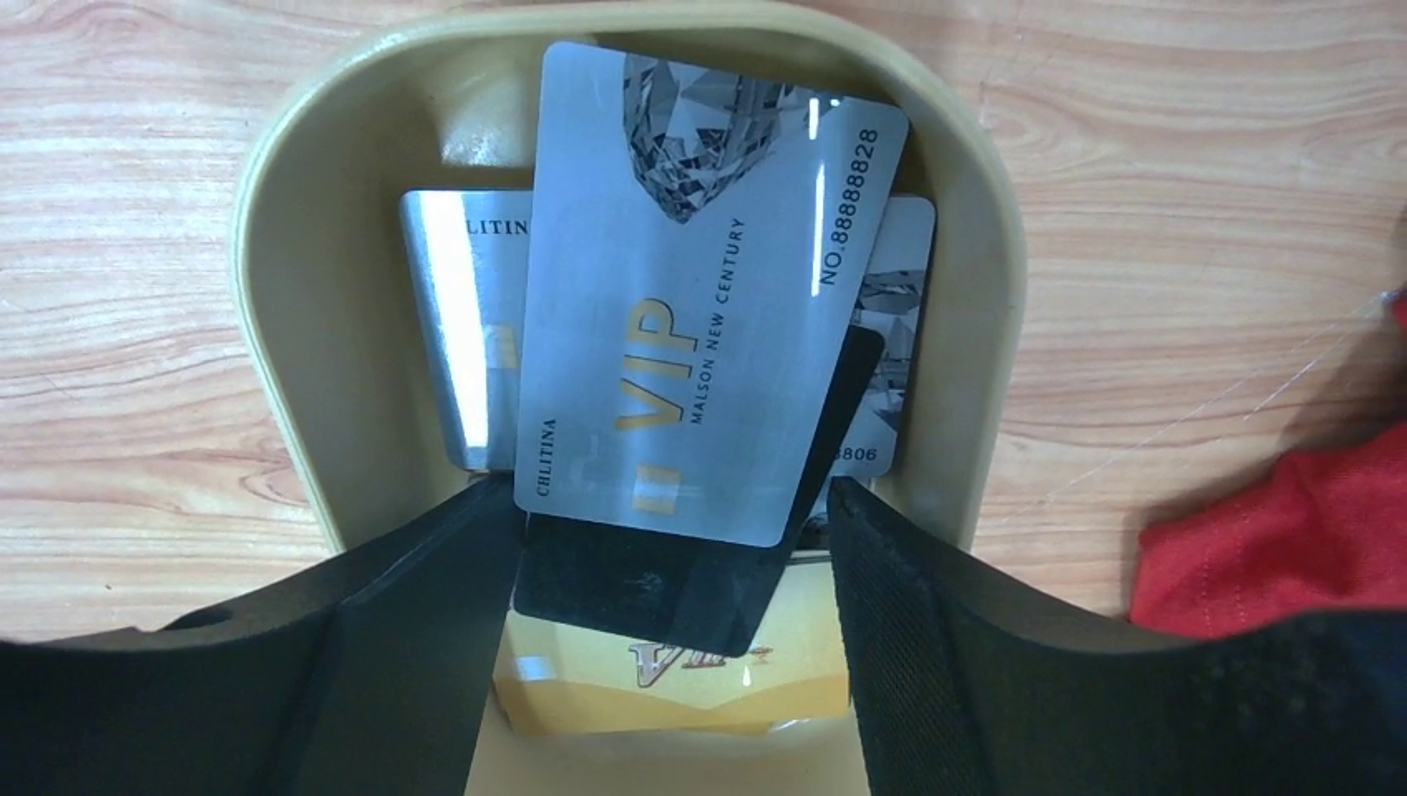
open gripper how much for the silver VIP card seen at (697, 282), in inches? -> 1.9 inches
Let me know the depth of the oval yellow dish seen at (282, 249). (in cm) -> 9.5 centimeters
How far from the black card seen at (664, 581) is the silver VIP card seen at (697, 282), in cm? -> 6.1 centimeters
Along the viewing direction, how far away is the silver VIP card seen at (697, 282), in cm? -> 10.5 centimeters
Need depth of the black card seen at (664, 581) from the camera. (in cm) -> 13.6 centimeters
